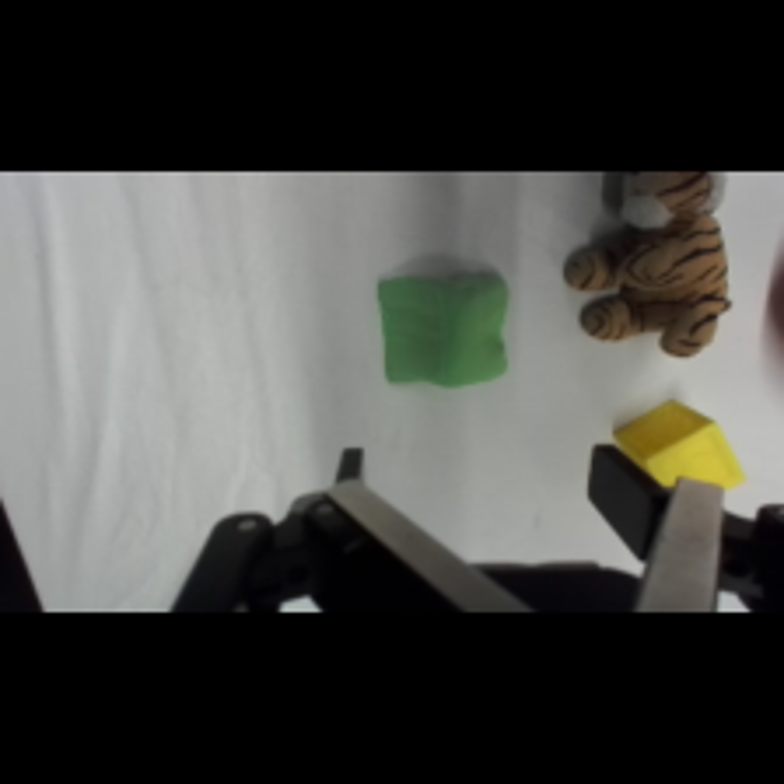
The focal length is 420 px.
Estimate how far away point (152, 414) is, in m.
0.366
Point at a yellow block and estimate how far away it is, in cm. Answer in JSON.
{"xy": [680, 446], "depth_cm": 30.4}
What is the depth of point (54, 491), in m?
0.391
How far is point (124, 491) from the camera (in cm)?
38.8
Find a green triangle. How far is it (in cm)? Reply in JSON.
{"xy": [442, 327], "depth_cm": 29.3}
